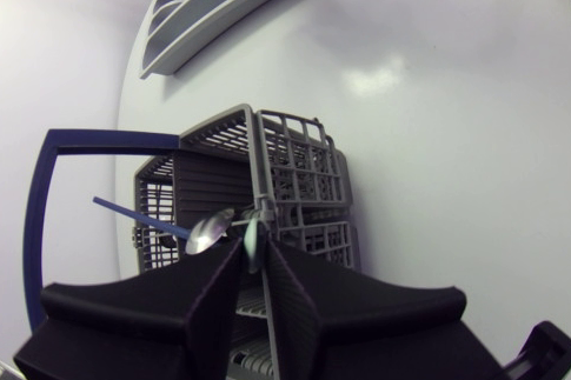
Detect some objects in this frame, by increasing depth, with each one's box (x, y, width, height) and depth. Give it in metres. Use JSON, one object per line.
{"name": "gray plastic cutlery basket", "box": [133, 105, 226, 167], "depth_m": 0.138}
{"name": "blue plastic handle utensil", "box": [93, 196, 98, 44], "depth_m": 0.161}

